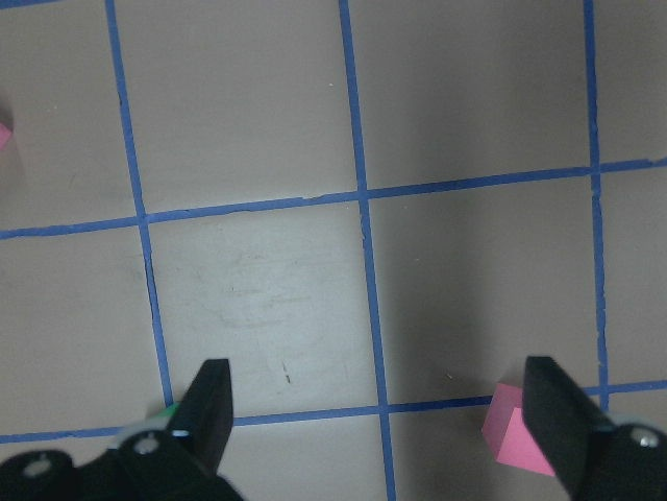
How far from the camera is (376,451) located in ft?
1.775

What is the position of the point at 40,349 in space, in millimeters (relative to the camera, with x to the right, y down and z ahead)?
(-336, 111, 540)

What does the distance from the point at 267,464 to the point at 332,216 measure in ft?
0.948

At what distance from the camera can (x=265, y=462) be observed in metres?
0.548

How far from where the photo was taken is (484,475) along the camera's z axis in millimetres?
539

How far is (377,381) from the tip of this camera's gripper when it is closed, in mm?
388

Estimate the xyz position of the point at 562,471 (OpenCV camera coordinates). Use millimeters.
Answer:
(54, 54, 119)

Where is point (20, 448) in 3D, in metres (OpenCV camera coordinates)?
(-0.369, 0.229, 0.556)

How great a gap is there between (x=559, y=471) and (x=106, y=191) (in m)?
0.511

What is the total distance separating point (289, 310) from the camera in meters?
0.525

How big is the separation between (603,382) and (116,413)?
53.7cm

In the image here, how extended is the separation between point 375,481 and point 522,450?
17.0 cm

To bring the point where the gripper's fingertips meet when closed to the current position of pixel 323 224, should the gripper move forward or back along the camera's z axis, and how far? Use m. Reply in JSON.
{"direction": "forward", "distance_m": 0.352}

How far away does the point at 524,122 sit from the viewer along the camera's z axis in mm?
491

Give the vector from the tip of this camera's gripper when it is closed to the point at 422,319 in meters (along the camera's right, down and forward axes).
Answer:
(0.075, 0.037, 0.361)

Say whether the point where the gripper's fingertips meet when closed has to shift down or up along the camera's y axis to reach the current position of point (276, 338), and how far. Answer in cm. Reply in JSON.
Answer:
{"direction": "down", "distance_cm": 5.9}

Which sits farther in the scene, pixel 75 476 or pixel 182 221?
pixel 182 221

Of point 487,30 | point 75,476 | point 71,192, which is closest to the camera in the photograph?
point 75,476

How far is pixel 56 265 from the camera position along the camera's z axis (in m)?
0.527

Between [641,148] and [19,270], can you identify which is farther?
[19,270]

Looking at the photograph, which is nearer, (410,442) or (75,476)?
(75,476)

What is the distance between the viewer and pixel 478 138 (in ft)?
1.623

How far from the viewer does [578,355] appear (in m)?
0.519

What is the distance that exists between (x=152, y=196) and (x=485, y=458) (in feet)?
1.505

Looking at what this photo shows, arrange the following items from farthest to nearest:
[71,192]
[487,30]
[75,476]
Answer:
[71,192], [487,30], [75,476]

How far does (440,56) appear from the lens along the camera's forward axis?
486 mm

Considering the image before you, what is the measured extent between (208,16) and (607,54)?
39.8 centimetres
